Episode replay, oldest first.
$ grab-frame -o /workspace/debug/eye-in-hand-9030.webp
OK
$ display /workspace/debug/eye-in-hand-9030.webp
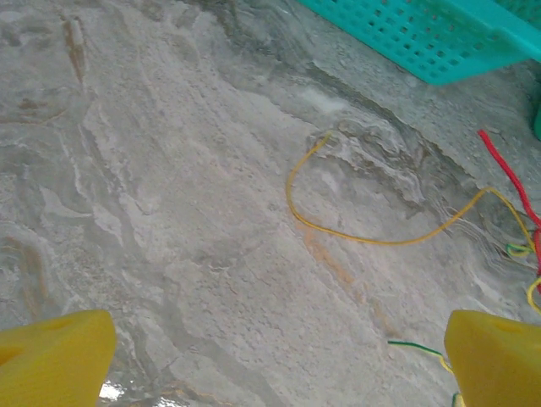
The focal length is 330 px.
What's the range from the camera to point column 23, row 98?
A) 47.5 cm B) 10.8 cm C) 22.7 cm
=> C
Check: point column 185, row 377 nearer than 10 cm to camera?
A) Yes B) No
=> B
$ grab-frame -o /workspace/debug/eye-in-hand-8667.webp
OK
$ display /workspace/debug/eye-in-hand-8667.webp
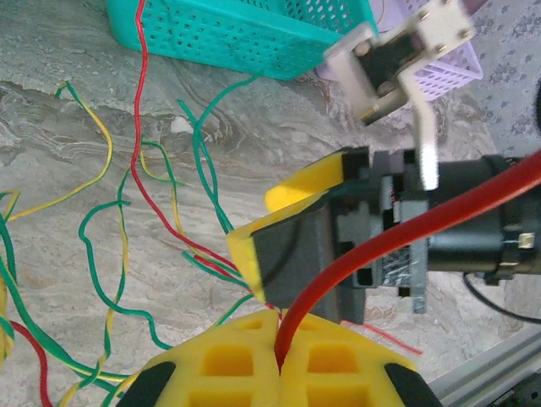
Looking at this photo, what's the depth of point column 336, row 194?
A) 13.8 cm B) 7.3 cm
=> A
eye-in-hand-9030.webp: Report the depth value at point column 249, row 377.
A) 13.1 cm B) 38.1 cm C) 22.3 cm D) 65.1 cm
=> C
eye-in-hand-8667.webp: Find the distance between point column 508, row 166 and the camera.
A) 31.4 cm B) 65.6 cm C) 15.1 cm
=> C
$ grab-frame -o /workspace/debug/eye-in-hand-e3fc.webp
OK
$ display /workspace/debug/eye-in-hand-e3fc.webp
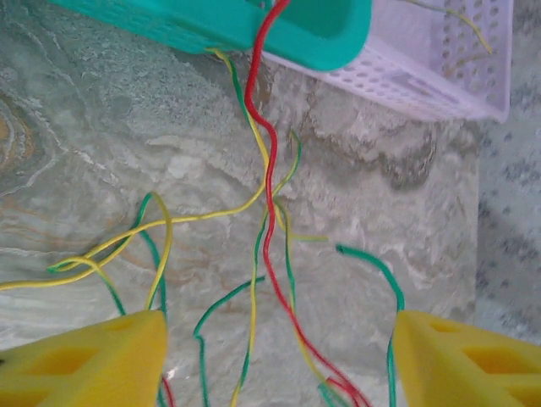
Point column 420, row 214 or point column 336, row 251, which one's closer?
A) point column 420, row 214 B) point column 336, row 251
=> B
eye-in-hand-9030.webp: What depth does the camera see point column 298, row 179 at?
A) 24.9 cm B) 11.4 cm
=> A
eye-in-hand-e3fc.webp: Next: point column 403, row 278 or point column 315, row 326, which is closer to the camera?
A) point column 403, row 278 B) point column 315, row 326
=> B
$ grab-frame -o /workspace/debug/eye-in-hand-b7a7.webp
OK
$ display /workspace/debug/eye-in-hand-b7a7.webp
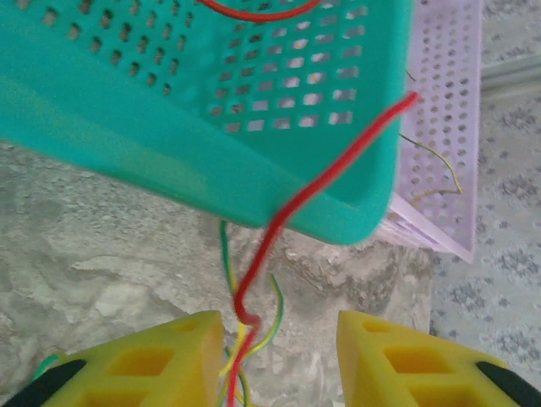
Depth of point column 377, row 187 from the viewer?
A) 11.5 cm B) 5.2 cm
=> A
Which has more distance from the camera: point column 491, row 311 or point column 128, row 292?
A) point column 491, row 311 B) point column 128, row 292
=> A
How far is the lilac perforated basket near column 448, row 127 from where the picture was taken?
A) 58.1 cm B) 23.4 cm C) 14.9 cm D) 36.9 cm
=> D
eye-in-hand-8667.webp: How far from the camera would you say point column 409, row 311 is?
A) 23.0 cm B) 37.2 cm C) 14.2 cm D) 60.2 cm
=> B
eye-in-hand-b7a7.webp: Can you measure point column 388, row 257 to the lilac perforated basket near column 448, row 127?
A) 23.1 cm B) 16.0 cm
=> B
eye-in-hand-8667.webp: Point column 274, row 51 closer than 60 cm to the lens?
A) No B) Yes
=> B
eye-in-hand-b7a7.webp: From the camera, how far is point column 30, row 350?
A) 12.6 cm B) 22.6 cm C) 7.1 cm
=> A
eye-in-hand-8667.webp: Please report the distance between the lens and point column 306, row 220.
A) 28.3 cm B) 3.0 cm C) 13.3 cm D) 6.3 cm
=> C
